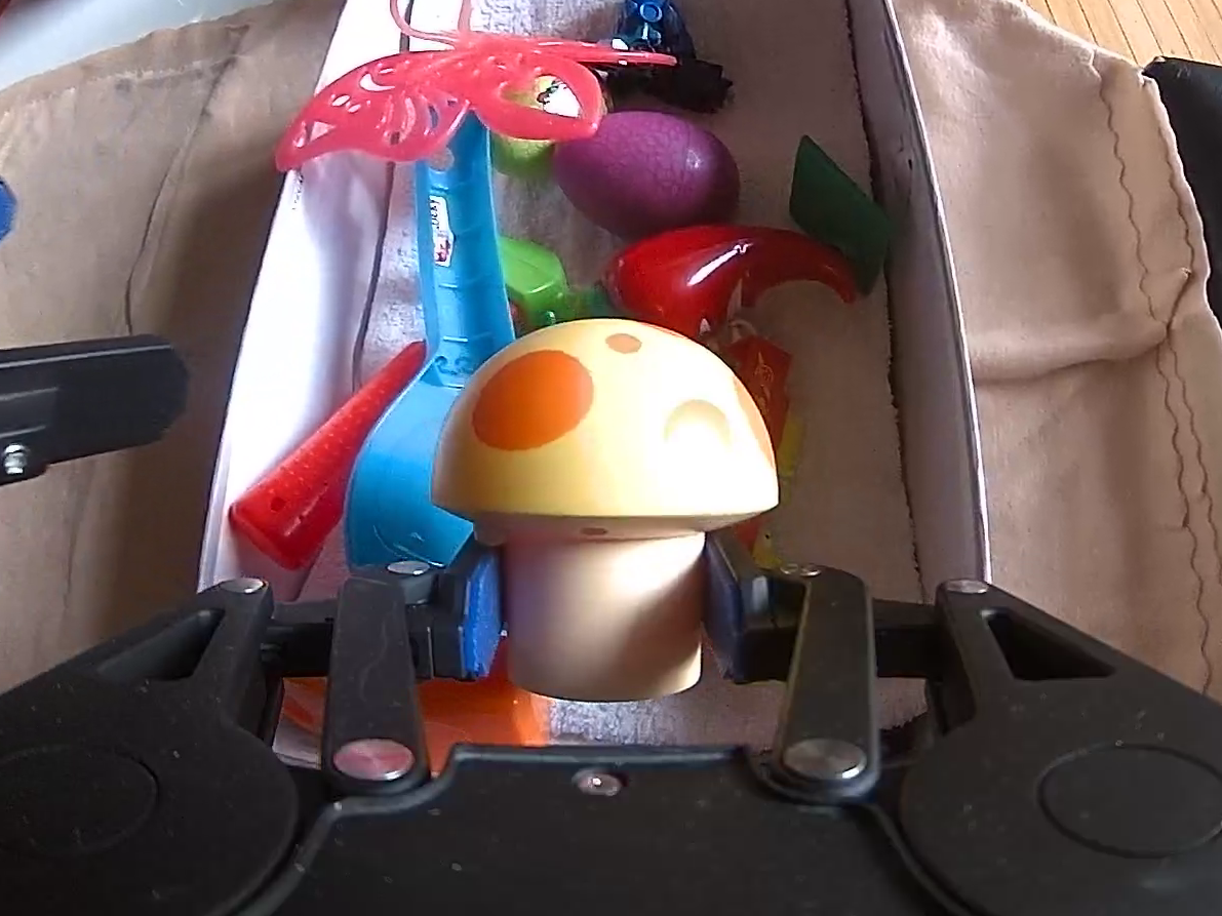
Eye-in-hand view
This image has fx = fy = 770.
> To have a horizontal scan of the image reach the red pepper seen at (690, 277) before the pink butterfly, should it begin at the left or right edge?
Right.
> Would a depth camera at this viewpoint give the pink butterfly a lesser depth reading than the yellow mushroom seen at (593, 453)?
No.
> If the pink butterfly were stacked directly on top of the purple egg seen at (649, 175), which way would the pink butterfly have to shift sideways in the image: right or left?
Right.
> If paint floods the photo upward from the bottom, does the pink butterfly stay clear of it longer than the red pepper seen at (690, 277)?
Yes.
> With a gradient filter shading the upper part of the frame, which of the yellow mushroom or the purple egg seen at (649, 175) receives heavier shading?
The purple egg.
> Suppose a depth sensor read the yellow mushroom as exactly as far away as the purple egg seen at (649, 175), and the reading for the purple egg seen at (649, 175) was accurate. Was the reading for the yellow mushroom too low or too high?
Too high.
